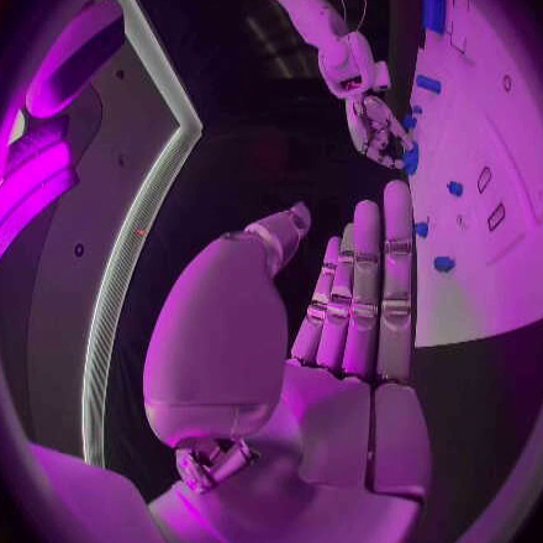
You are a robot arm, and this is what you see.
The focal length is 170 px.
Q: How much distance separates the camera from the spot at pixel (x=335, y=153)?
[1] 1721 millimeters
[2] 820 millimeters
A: 2
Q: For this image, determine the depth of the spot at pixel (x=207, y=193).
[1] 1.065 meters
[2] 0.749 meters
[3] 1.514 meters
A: 1
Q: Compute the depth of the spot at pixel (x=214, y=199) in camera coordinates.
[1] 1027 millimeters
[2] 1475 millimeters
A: 1
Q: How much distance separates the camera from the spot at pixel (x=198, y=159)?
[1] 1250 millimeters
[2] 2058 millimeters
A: 1
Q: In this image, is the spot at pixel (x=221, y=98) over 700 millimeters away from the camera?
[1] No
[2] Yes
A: 2
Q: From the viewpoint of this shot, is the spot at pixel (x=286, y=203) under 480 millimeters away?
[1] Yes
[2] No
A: 2
